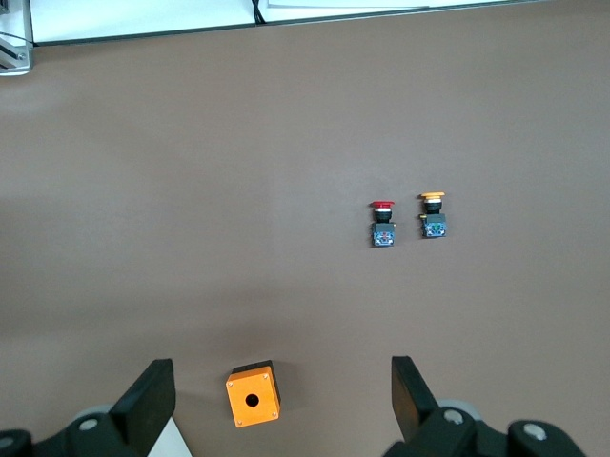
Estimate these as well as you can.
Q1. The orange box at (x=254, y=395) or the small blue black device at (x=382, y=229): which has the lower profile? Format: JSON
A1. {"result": "small blue black device"}

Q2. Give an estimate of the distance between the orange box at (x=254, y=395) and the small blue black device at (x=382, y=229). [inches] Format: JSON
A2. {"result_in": 13.7}

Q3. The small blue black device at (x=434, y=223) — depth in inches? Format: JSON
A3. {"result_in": 24.6}

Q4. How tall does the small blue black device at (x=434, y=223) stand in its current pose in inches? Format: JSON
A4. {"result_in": 1.2}

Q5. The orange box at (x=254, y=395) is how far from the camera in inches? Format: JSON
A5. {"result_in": 23.7}

